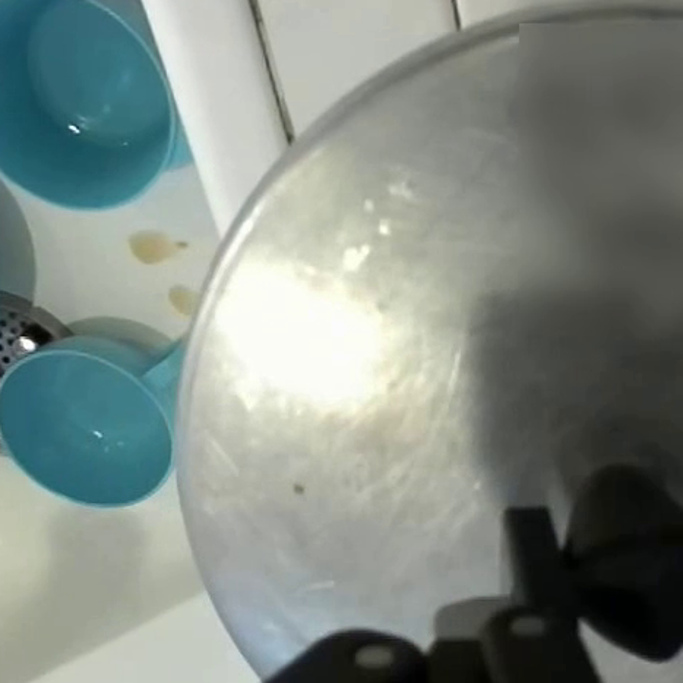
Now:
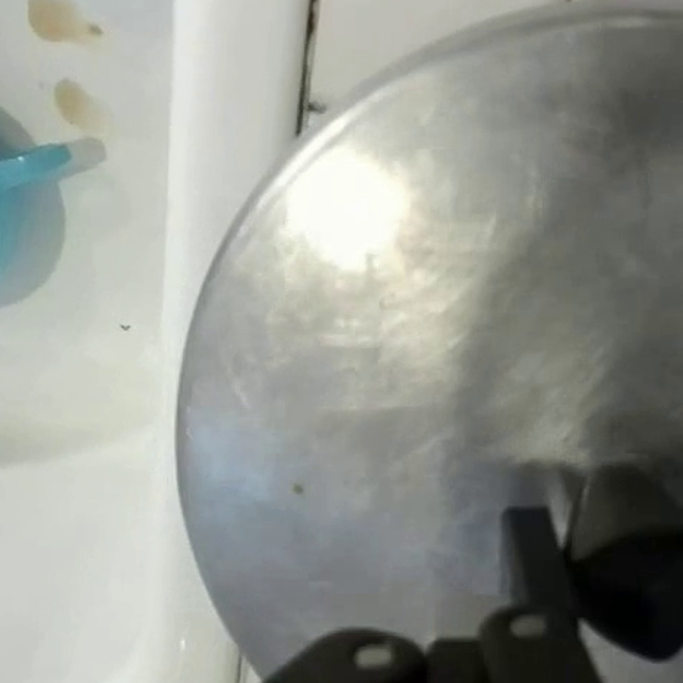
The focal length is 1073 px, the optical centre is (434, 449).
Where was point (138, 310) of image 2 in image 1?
hidden
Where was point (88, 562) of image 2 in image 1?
hidden
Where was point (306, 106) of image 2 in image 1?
hidden
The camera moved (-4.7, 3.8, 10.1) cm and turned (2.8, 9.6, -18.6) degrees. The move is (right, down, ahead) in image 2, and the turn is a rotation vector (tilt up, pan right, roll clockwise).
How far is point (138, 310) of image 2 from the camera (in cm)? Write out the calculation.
In image 1: hidden, so can't triangulate
Depth ≈ 48.6 cm
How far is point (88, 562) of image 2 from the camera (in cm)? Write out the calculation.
In image 1: hidden, so can't triangulate
Depth ≈ 44.2 cm
